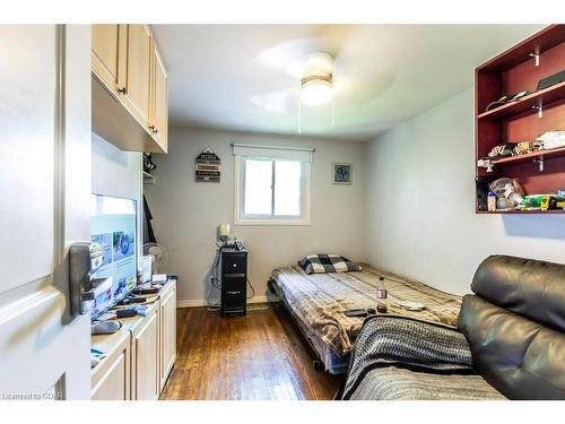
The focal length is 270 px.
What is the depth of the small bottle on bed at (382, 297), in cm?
231.3
